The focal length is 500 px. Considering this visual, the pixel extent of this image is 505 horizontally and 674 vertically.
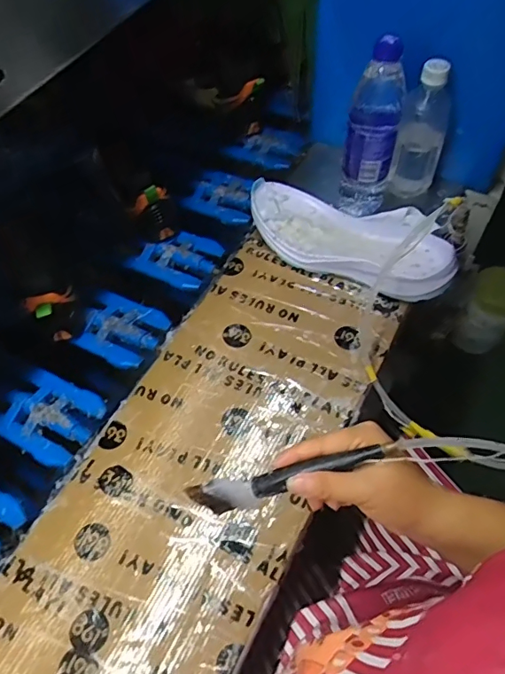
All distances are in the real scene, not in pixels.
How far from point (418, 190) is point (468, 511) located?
523 mm

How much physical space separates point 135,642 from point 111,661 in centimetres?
2.4

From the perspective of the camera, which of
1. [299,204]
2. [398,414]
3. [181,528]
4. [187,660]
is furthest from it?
[299,204]

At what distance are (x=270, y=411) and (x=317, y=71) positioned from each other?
505mm

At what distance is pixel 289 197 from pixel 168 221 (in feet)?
0.594

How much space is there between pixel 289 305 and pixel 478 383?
419mm

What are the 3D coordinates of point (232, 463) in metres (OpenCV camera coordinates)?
(-0.021, 0.132, 0.523)

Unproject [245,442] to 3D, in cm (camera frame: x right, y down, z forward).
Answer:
(-0.7, 11.3, 53.5)

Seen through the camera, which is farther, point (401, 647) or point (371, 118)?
point (371, 118)

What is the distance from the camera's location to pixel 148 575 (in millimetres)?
470

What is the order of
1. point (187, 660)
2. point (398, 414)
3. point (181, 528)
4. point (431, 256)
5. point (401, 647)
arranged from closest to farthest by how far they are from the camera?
1. point (401, 647)
2. point (187, 660)
3. point (181, 528)
4. point (398, 414)
5. point (431, 256)

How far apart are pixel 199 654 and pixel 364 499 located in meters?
0.221

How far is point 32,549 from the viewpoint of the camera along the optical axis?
1.595ft

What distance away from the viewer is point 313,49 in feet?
2.418

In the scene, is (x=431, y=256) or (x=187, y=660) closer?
(x=187, y=660)

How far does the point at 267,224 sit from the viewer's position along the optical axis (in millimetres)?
661

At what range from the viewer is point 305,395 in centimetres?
56.3

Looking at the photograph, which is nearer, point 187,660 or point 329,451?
point 329,451

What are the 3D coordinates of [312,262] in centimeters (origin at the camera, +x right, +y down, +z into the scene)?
(7.6, -9.6, 64.1)

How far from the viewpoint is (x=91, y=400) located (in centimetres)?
61.4

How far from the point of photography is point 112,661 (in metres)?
0.436

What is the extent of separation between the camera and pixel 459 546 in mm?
357

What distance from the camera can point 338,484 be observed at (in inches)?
13.85
